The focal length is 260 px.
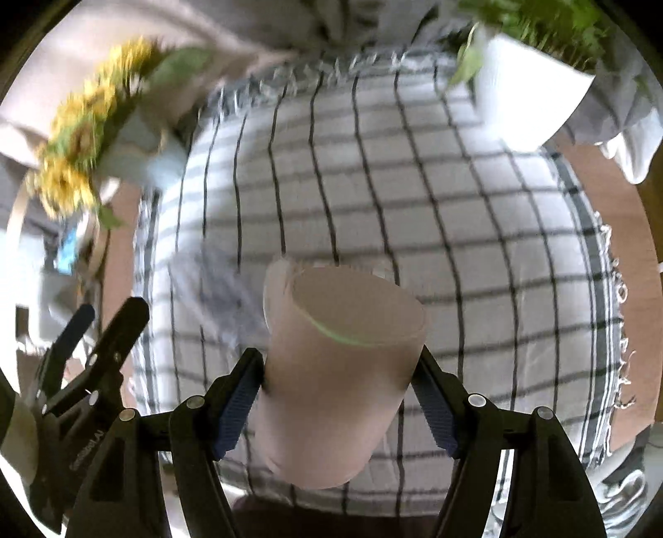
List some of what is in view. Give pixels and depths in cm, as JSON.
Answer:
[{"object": "cup", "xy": [335, 372], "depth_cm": 8.1}, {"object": "cloth", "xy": [456, 206], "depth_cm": 23.7}]

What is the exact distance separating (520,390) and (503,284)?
0.363ft

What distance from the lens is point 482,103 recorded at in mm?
214

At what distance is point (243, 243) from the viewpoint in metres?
0.296

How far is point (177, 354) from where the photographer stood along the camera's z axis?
0.297 m

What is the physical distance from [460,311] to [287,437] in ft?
0.631

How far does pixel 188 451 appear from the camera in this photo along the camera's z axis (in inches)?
1.94

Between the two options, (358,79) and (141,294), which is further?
(141,294)

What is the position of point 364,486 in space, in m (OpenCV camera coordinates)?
(0.033, 0.217, 0.209)

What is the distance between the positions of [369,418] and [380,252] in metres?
0.184

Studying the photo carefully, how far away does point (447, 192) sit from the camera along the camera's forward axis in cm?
24.2

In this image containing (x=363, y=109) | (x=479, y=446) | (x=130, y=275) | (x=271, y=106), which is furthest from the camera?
(x=130, y=275)

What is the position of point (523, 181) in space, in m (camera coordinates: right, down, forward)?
(0.221, -0.120, 0.218)

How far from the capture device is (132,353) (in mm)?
328

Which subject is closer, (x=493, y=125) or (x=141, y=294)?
(x=493, y=125)

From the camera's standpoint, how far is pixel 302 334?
84mm

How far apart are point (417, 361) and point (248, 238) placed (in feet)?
0.847

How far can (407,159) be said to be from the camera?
0.260 m
